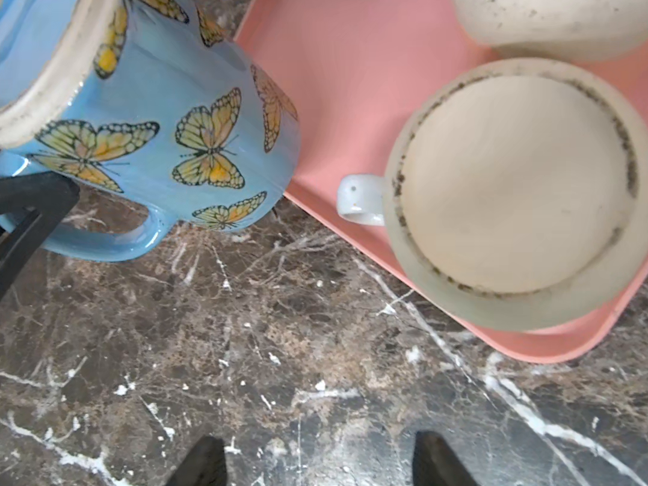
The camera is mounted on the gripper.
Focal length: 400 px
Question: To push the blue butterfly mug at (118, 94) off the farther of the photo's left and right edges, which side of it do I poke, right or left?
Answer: left

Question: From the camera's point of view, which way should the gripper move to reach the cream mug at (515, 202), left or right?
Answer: right

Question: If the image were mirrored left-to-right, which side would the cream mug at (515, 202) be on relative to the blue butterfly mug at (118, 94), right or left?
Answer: left

